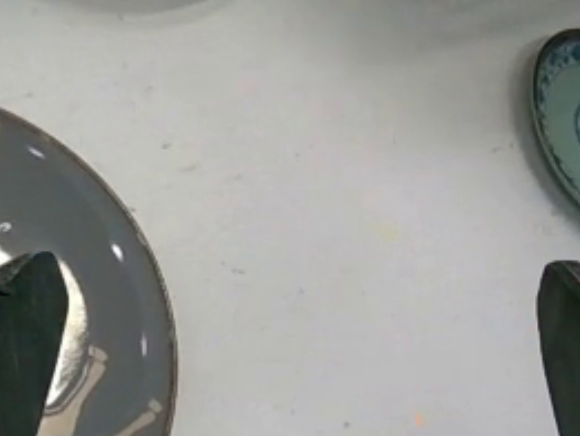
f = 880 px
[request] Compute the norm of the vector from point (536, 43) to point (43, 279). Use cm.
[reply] about 49.1 cm
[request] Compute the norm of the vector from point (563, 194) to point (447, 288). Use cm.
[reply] about 12.2 cm
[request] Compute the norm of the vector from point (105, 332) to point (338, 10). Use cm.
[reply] about 24.0 cm
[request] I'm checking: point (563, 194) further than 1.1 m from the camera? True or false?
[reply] false
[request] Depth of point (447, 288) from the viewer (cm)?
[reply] about 46.5 cm
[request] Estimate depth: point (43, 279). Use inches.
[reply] about 5.7 in
